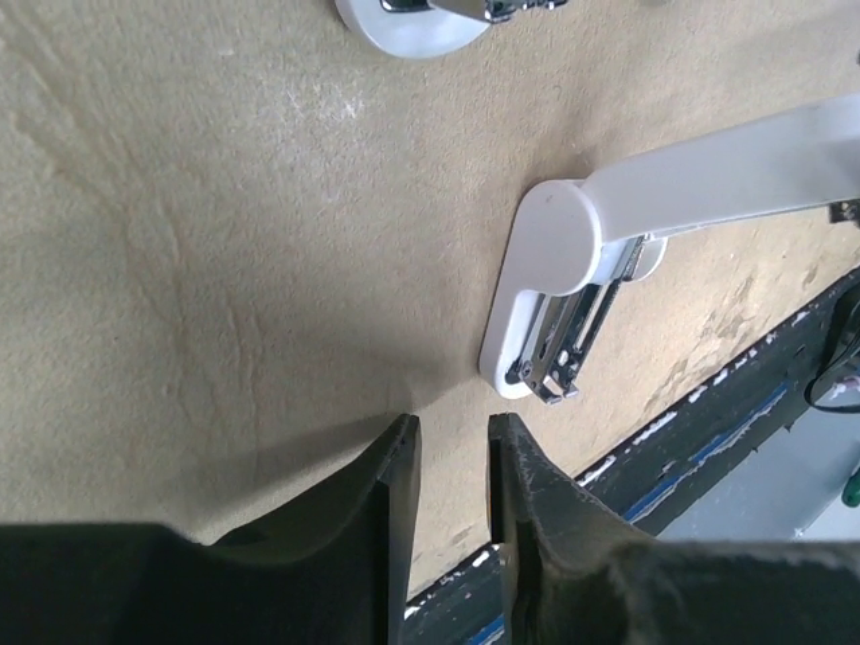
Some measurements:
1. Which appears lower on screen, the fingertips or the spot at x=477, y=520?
the spot at x=477, y=520
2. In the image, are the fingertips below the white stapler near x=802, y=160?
yes
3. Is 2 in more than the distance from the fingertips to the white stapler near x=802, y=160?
no
